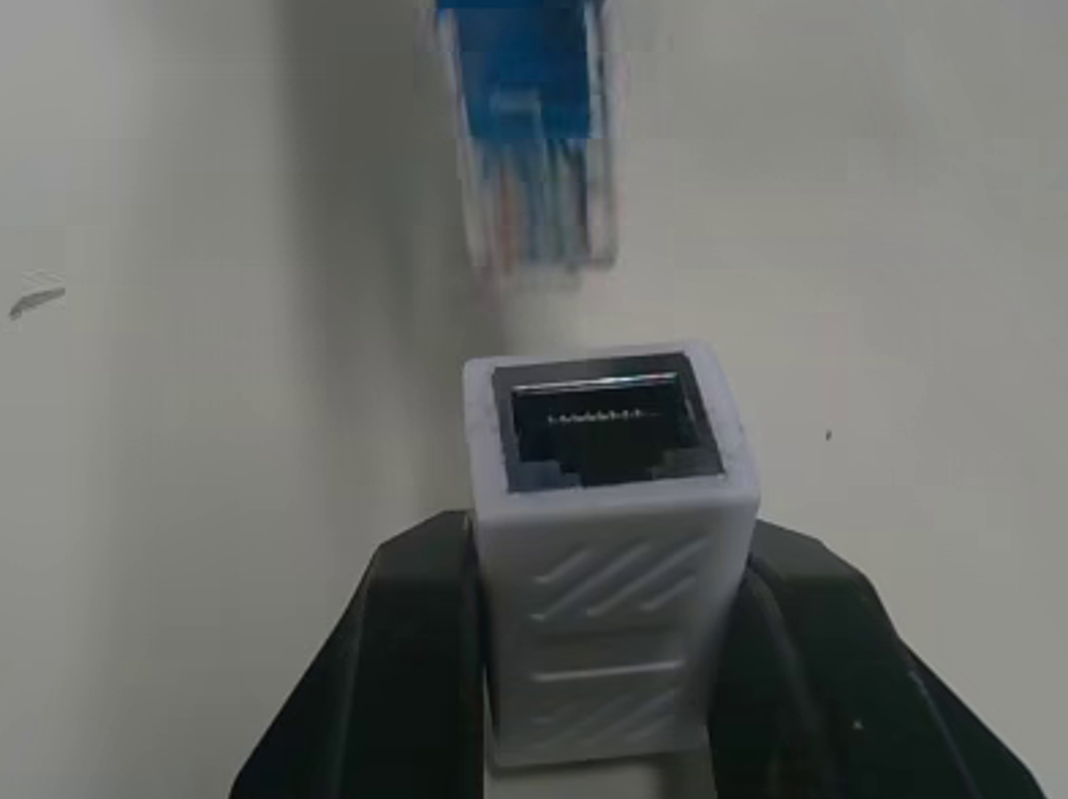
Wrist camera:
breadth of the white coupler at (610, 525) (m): 0.02
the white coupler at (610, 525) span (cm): 4
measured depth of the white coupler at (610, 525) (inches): 3
